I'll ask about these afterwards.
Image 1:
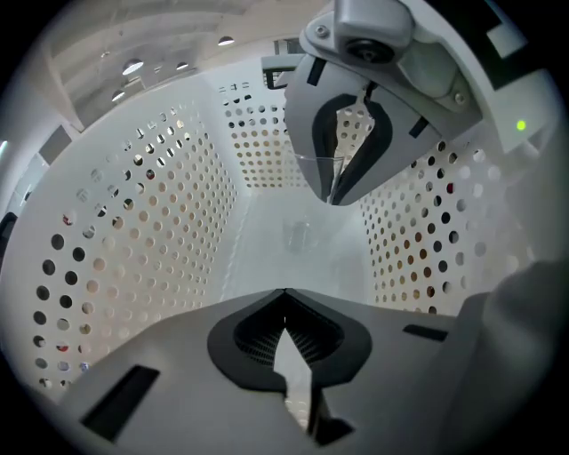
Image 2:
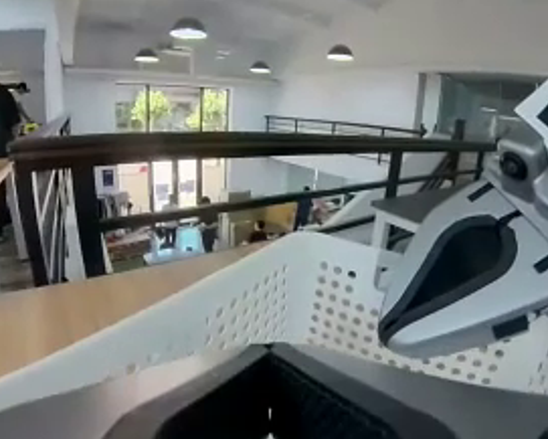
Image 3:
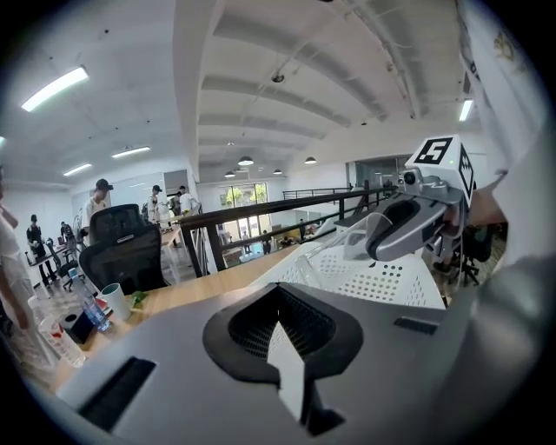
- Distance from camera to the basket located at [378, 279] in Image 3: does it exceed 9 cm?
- yes
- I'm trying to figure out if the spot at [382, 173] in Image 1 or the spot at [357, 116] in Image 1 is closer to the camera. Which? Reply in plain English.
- It looks like the spot at [382, 173] in Image 1 is nearer.
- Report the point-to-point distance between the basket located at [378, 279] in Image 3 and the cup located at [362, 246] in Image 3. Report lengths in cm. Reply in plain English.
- Around 16.7 cm, point to point.
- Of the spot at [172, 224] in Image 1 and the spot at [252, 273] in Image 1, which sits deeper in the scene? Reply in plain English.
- The spot at [252, 273] in Image 1, it's more distant.
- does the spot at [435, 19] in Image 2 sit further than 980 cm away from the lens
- no
